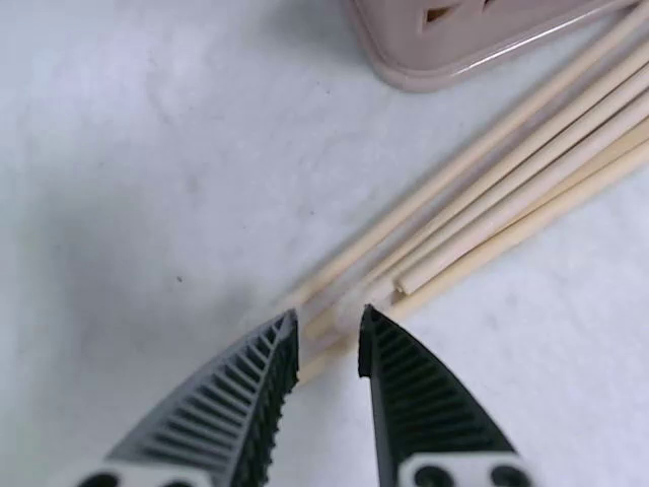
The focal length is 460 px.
- sensor-to-point (360, 167) distance: 15.8 cm.
- point (423, 93) observed depth: 16.0 cm.
- point (459, 112) depth (from camera): 15.7 cm.
- camera depth of point (41, 373): 16.1 cm.
- 3D distance between point (113, 292) and point (41, 373): 3.8 cm.
